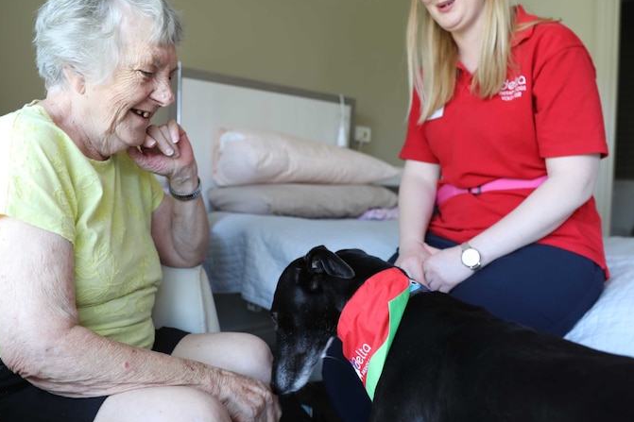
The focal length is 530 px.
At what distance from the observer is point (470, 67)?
137cm

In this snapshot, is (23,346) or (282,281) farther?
(282,281)

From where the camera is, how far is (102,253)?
0.96 metres

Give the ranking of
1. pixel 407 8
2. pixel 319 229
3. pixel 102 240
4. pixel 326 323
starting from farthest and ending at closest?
pixel 407 8
pixel 319 229
pixel 326 323
pixel 102 240

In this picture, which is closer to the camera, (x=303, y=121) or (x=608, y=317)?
(x=608, y=317)

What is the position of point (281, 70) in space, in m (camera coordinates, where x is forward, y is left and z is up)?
(3.03, 0.21, 0.82)

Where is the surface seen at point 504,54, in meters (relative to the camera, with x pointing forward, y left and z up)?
(1.24, -0.44, 0.37)

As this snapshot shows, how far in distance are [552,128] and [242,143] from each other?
4.74 ft

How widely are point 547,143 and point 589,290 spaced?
1.08 ft

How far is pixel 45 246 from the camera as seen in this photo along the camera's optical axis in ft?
2.65

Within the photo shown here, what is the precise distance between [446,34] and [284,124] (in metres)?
1.55

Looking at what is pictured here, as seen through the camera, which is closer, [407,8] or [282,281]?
[282,281]

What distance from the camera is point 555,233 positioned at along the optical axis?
120 centimetres

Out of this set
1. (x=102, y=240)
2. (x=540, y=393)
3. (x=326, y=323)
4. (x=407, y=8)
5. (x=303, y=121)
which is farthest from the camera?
(x=407, y=8)

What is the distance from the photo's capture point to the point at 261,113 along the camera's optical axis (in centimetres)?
276

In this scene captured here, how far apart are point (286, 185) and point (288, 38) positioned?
1129mm

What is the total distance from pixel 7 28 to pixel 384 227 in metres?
1.60

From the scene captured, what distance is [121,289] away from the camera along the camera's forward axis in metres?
1.02

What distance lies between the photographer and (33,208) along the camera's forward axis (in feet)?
2.64

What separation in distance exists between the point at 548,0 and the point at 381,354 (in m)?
3.62

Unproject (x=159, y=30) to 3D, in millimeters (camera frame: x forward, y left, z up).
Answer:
(990, 301, 344)

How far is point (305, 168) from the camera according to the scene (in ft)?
8.01

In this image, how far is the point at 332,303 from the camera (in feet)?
3.67
